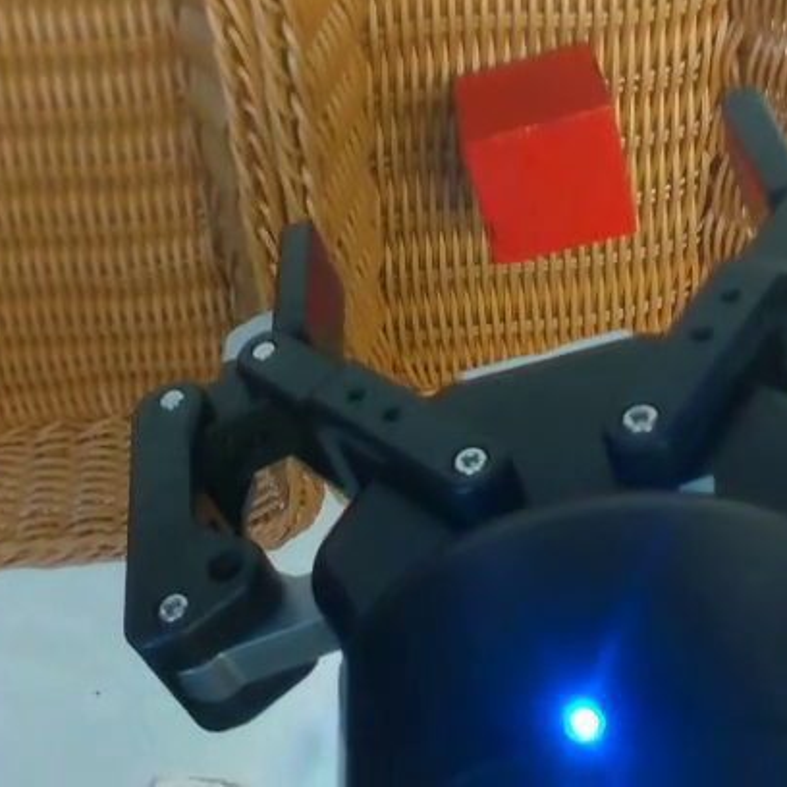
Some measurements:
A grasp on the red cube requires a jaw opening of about 50 millimetres.
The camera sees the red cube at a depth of 383 millimetres.
